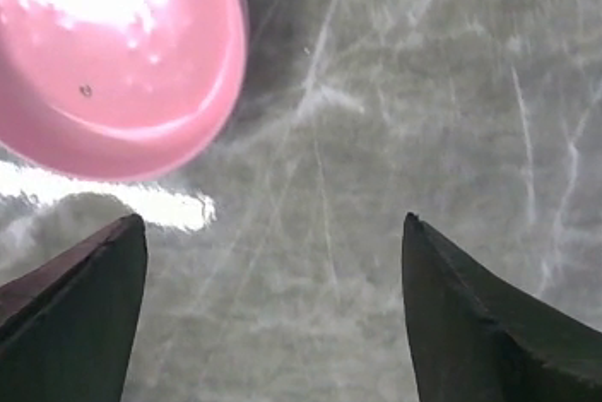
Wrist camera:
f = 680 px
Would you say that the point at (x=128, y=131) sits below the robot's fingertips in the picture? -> no
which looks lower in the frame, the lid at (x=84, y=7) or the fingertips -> the fingertips
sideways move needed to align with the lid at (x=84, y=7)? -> 6.8 centimeters to the left
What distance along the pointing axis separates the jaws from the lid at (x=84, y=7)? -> 10.6 centimeters
